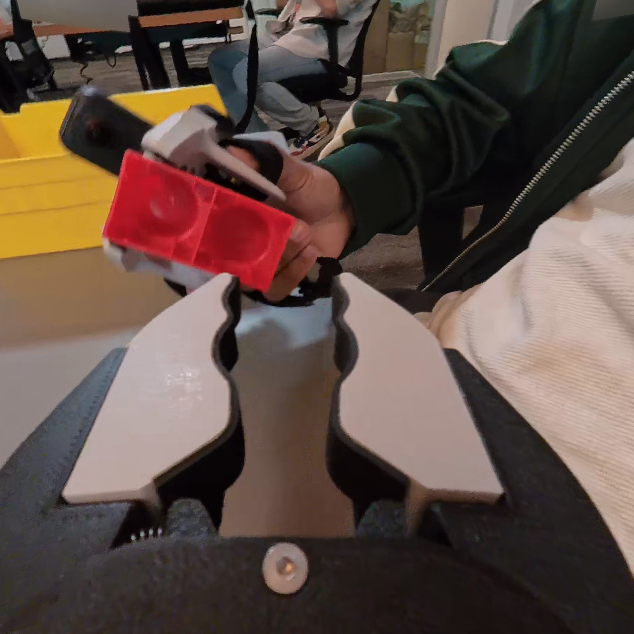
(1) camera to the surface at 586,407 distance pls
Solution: 20.4 cm.
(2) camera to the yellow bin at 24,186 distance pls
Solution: 32.8 cm.
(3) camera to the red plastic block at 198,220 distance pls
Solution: 14.2 cm.
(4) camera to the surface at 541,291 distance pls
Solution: 24.2 cm.
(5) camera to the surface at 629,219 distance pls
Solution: 24.7 cm.
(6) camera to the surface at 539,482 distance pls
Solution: 6.8 cm.
